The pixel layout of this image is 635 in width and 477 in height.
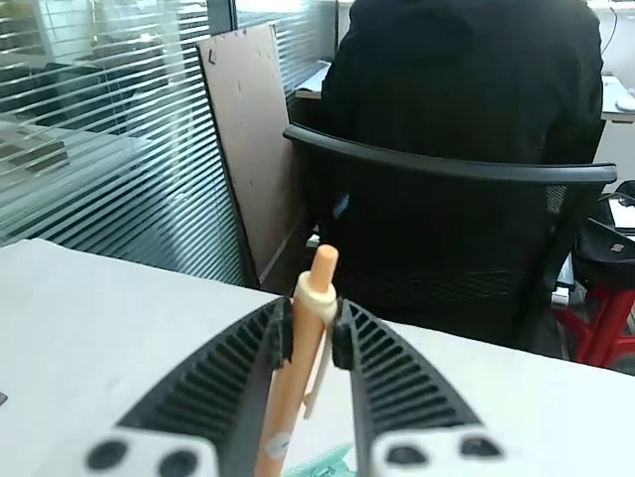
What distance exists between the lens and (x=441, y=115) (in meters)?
0.805

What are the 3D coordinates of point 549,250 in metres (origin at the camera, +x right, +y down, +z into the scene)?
(0.374, 0.020, 0.761)

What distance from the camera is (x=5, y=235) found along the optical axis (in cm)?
79.6

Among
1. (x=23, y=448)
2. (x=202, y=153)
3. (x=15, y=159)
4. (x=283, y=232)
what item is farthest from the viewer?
(x=283, y=232)

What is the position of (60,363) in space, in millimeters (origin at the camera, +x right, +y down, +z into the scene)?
(-324, 150, 542)

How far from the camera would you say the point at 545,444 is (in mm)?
460

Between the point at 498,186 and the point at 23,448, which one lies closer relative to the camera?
the point at 23,448

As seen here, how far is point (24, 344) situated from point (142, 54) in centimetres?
75.9

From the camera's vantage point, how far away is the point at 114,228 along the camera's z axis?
40.85 inches

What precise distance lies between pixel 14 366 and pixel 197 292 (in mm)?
234

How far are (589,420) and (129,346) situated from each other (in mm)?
542

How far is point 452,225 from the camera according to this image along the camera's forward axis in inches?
27.27

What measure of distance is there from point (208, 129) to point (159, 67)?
253 mm

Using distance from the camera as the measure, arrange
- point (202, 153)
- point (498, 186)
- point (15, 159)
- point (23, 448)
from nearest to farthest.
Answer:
1. point (23, 448)
2. point (498, 186)
3. point (15, 159)
4. point (202, 153)

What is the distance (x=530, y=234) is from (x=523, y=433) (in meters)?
0.347

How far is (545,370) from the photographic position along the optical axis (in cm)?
54.0

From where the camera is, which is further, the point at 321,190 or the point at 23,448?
the point at 321,190

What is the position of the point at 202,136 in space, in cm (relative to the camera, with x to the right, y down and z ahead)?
(-36.9, -30.0, 131.4)

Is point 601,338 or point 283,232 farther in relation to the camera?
point 283,232

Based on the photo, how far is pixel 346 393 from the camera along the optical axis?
1.679 ft

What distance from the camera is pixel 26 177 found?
0.821 m

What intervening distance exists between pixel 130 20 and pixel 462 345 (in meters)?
0.996

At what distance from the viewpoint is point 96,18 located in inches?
36.97
